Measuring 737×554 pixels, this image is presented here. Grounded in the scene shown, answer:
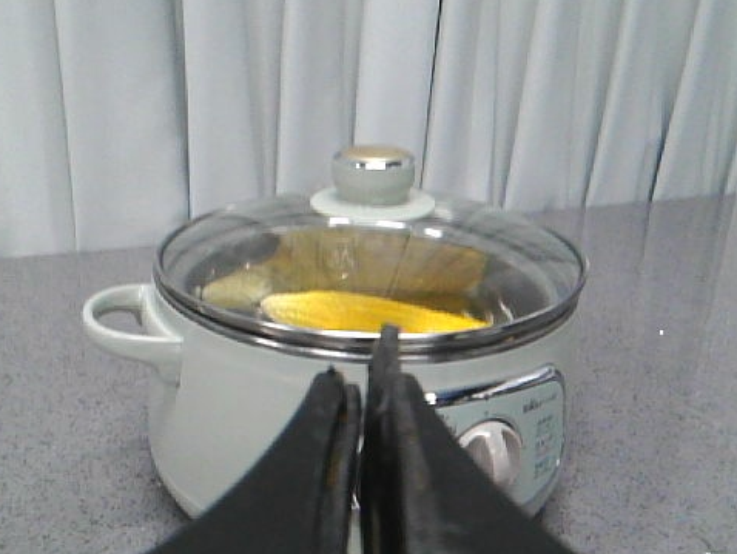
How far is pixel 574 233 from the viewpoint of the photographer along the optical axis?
3.056ft

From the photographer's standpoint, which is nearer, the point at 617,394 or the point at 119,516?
the point at 119,516

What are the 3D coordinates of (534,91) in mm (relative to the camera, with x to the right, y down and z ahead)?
(207, -231, 938)

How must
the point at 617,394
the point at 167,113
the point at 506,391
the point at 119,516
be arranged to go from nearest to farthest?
the point at 506,391
the point at 119,516
the point at 617,394
the point at 167,113

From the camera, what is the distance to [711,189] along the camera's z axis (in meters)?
1.139

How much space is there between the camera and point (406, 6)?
0.830 metres

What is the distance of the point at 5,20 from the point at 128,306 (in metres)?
0.422

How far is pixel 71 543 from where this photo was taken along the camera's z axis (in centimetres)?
41.0

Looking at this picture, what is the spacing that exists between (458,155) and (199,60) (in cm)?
34.1

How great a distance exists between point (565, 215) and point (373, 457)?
93.5cm

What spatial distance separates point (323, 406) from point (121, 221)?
738mm

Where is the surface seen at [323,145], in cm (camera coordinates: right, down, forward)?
(-5.2, -15.1, 86.5)

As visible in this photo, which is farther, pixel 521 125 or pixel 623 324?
pixel 521 125

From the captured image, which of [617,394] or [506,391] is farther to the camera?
[617,394]

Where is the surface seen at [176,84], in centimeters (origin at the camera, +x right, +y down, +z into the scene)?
(-19.6, -19.7, 76.9)

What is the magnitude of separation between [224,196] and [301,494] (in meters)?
0.772

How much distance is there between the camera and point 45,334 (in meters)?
0.626

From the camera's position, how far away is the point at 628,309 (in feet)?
2.380

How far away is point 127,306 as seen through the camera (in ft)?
1.352

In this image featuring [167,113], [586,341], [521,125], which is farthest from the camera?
[521,125]

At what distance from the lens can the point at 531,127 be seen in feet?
3.142

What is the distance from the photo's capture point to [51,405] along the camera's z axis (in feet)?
1.742

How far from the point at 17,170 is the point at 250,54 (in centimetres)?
25.9
